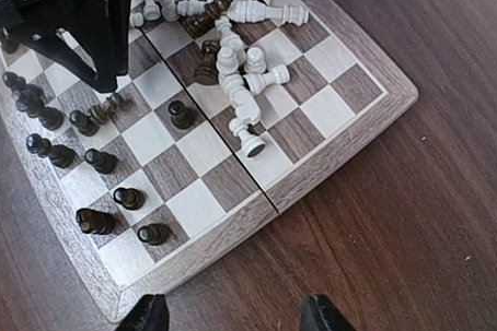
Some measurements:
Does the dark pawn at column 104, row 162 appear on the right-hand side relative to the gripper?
no

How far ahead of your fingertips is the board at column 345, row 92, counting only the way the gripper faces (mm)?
approx. 189 millimetres

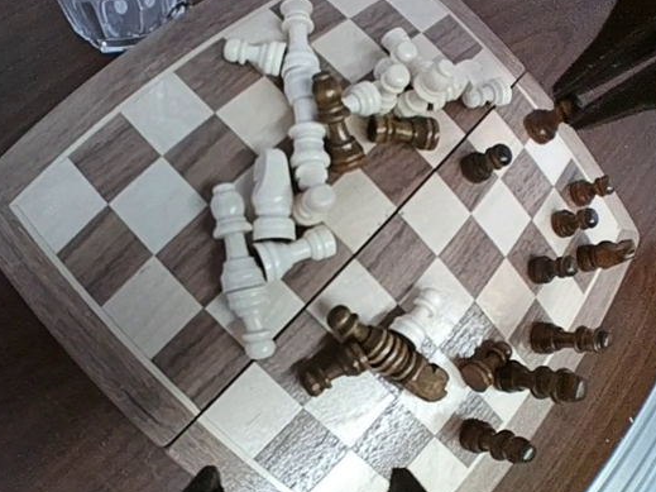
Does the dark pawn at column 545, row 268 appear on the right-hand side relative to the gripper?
yes

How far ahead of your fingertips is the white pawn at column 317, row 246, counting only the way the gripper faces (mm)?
approx. 93 millimetres

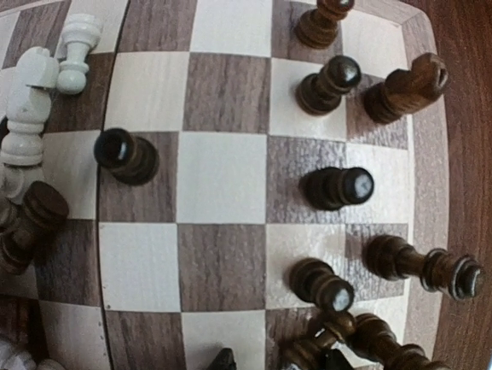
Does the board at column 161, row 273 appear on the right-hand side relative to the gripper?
no

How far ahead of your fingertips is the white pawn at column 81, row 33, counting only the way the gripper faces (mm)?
approx. 23 millimetres

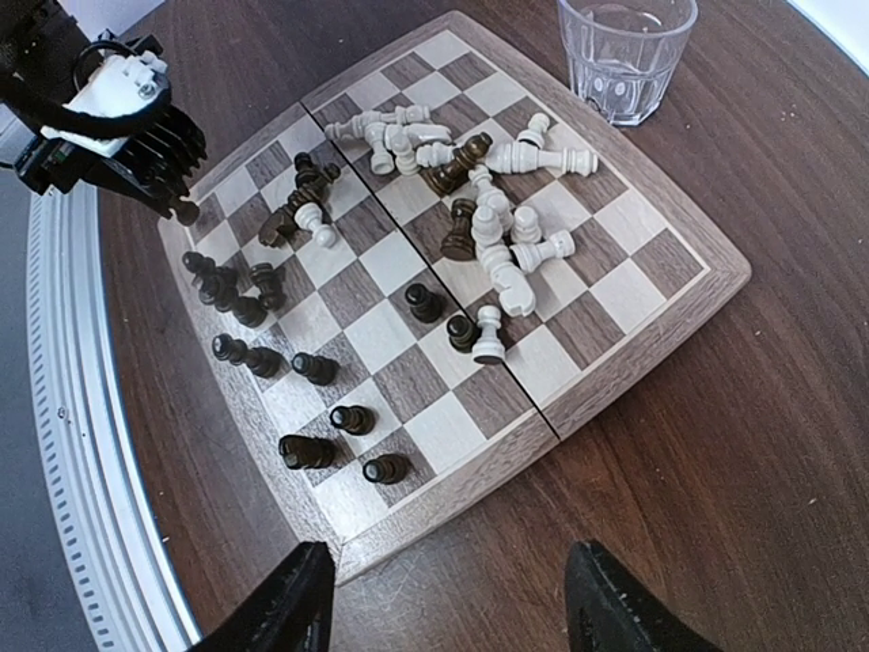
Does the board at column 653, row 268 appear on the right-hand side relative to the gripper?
yes

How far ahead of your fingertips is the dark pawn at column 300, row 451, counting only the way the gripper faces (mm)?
approx. 97 millimetres

